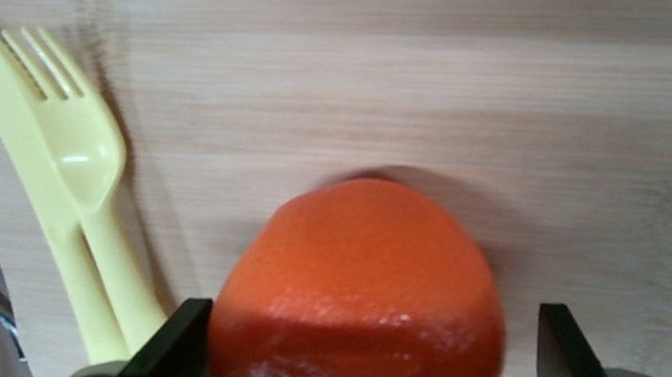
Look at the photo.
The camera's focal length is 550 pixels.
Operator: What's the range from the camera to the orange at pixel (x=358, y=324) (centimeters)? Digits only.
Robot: 11.8
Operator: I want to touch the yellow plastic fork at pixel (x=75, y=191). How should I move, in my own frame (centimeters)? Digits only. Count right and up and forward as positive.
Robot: (-9.4, 4.1, 0.8)
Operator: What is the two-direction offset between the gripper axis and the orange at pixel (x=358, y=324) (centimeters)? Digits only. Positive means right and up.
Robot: (-0.1, 2.3)
